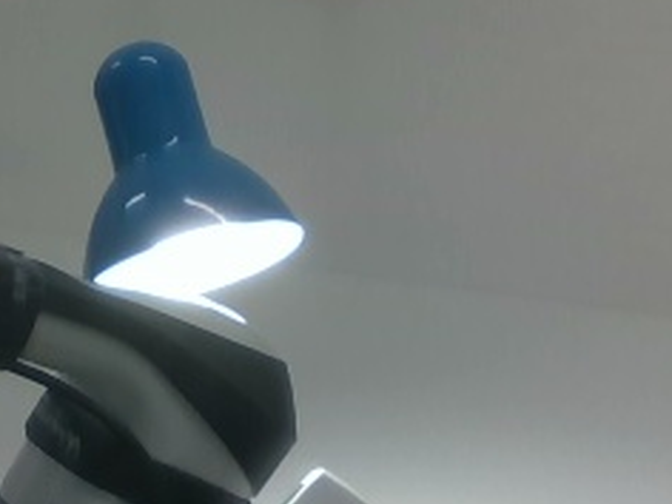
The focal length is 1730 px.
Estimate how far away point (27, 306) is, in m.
0.65
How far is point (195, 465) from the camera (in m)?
0.68
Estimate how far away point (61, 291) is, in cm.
65.3
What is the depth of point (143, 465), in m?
0.68
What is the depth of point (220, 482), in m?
0.69
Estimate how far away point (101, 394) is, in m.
0.69
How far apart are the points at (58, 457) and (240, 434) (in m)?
0.07
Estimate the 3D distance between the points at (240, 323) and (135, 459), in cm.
7.6
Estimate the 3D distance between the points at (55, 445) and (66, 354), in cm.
5.1
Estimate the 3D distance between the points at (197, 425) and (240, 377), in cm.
2.6
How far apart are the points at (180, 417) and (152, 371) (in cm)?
2.2
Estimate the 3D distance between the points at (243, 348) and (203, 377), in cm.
2.4
